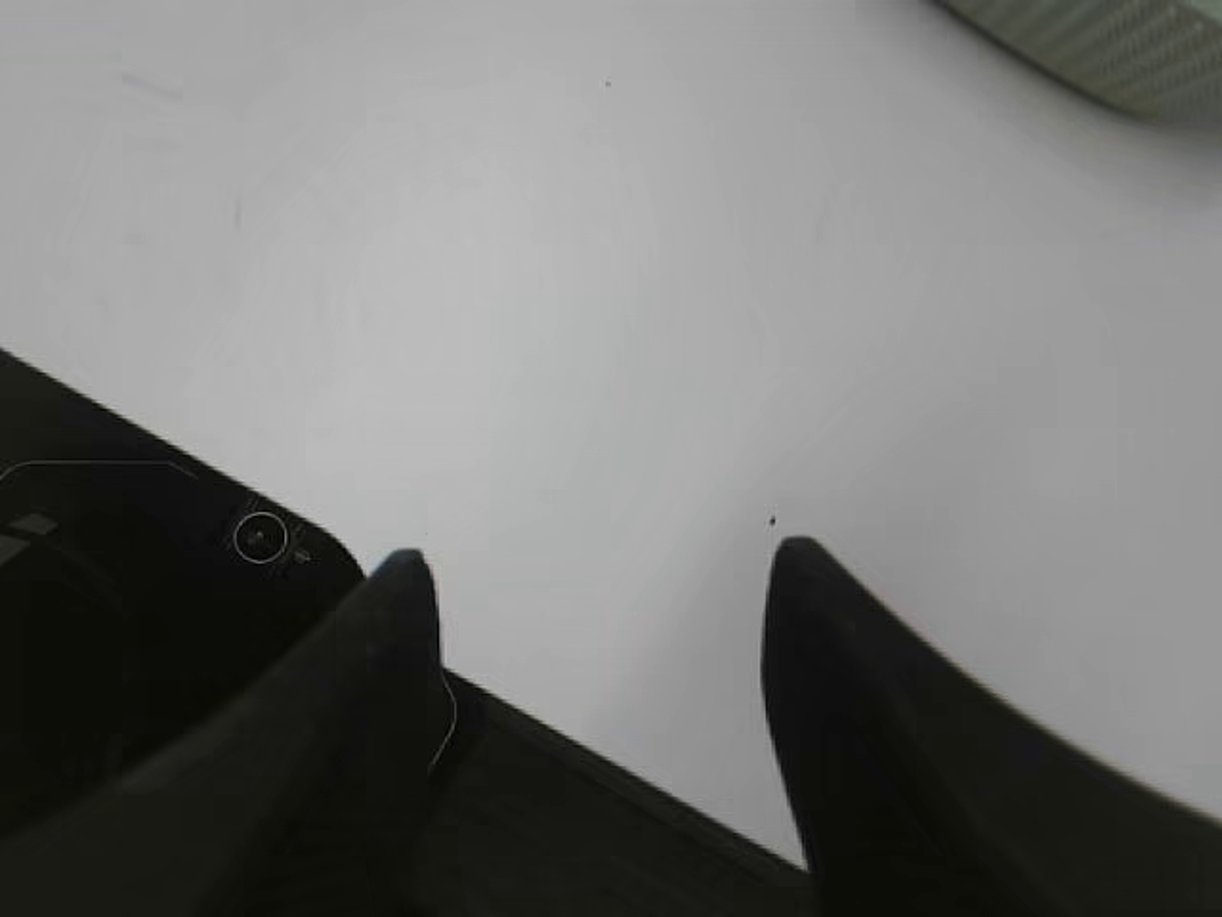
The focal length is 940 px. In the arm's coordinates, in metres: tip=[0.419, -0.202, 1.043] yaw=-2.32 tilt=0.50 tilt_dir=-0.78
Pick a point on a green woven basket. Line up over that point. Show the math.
Green woven basket: at (1142, 56)
Going straight down, the gripper lands at: (584, 530)
Error right in the image ~ 0.207 m
Error up in the image ~ 0.174 m
Image right, in the arm's axes = (cos(yaw), sin(yaw)) = (cos(-2.32), sin(-2.32)) = (-0.681, -0.732)
Image up, in the arm's axes = (-sin(yaw), cos(yaw)) = (0.732, -0.681)
Move = error right * image right + error up * image up = 0.207 * (-0.681, -0.732) + 0.174 * (0.732, -0.681) = (-0.014, -0.270) m
Goal = tip + move = (0.419, -0.202) + (-0.014, -0.270) = (0.405, -0.472) m
Length of the move = sqrt((-0.014)**2 + (-0.270)**2) = 0.270 m
Already lined up (within 0.02 m)? 0.270 >= 0.02, so no
